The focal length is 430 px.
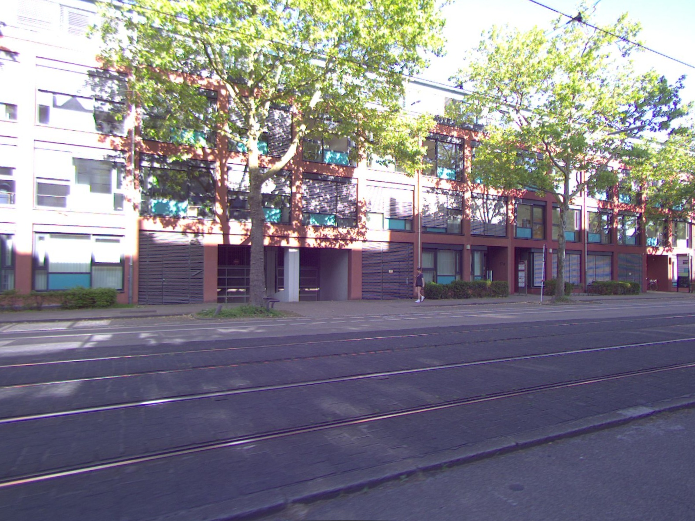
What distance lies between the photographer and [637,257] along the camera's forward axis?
115 ft

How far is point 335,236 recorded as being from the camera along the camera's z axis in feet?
75.0

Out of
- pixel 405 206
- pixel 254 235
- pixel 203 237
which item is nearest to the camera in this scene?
pixel 254 235

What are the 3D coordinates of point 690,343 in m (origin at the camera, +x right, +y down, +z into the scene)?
(6.41, 1.48, 7.97)

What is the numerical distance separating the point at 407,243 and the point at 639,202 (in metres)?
23.2

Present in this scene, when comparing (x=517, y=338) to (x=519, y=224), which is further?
(x=519, y=224)

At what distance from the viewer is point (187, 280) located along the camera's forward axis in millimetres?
19543

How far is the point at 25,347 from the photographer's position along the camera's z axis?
8.08 m

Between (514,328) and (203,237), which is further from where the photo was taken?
(203,237)

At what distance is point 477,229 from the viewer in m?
27.4

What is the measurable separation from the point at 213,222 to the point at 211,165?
2612mm

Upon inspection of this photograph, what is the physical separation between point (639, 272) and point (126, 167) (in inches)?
1609

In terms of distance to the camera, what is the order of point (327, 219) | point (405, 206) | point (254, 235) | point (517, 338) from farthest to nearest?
point (405, 206)
point (327, 219)
point (254, 235)
point (517, 338)

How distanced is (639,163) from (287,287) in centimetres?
2571

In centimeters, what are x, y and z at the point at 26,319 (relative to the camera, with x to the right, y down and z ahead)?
(-1007, 179, 1341)

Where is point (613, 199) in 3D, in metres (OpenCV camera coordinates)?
(20.91, -4.65, 33.64)

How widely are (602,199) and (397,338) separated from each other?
31218mm

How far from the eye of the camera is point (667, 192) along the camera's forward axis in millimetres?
29291

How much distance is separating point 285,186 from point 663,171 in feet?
89.9

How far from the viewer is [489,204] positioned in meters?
28.0

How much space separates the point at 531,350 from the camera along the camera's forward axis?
7315mm

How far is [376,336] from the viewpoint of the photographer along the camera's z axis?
29.3ft

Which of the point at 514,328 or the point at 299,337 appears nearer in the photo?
the point at 299,337
